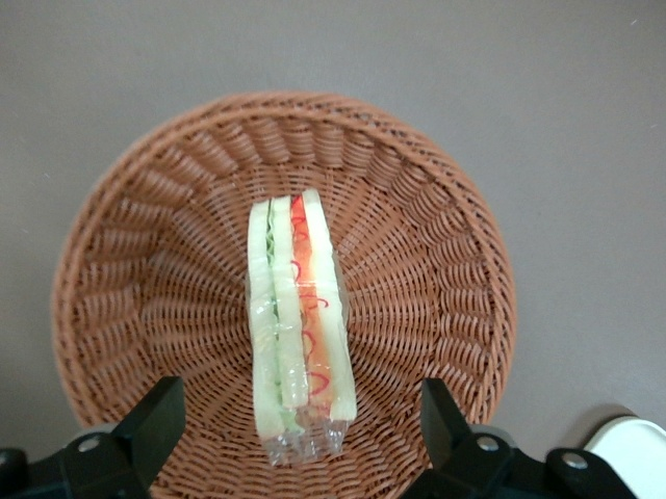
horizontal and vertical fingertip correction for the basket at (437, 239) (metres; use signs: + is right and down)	[0.085, -0.042]
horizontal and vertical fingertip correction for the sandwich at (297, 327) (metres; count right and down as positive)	[-0.007, -0.008]
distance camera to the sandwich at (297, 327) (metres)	0.206
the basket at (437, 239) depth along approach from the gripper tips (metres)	0.130
